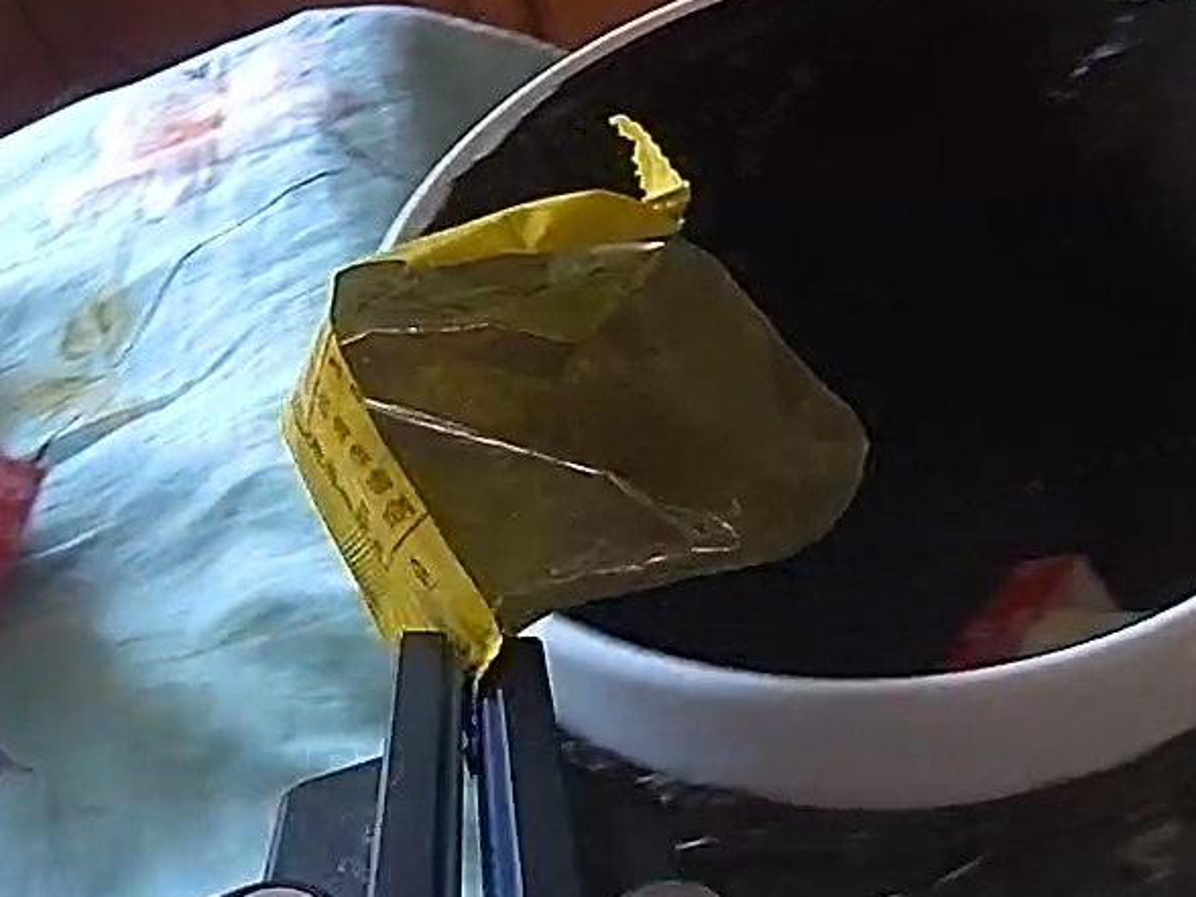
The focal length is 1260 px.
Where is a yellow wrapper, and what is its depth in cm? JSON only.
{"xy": [544, 415], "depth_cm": 12.9}
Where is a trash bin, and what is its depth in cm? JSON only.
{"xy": [830, 741], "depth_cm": 15.2}
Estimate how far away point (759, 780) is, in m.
0.162
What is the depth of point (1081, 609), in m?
0.306
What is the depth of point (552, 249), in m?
0.132
